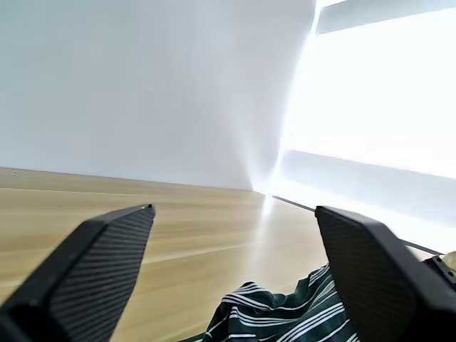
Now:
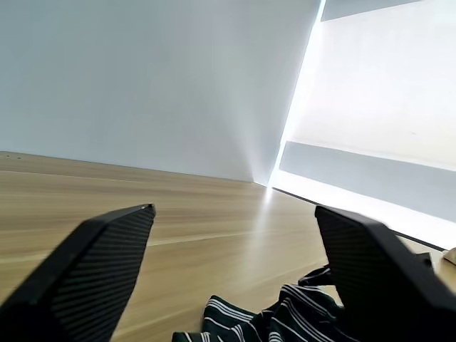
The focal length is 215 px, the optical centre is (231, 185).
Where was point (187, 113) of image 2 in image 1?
[187, 126]
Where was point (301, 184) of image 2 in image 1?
[301, 191]
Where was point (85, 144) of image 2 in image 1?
[89, 158]
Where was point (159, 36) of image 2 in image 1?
[160, 54]
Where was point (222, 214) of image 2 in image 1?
[223, 225]
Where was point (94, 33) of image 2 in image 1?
[96, 52]
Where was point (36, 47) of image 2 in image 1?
[40, 67]
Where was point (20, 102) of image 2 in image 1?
[25, 120]
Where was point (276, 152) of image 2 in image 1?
[275, 160]
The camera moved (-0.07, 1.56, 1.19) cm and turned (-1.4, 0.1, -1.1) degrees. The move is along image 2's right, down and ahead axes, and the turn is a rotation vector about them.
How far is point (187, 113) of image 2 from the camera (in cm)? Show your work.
Match in image 1: (187, 126)
Lens distortion: small
Corrected for the turn = (187, 126) rotated by (1.4, -0.1, 1.1) degrees = (187, 119)
Disparity in y = 119 - 113 = 6 px, too small to triangulate
Depth by eye ≈ 71.5 cm
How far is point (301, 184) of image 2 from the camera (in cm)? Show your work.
Match in image 1: (301, 191)
Lens distortion: small
Corrected for the turn = (301, 191) rotated by (1.4, -0.1, 1.1) degrees = (300, 187)
Disparity in y = 187 - 184 = 3 px, too small to triangulate
Depth by eye ≈ 96.6 cm
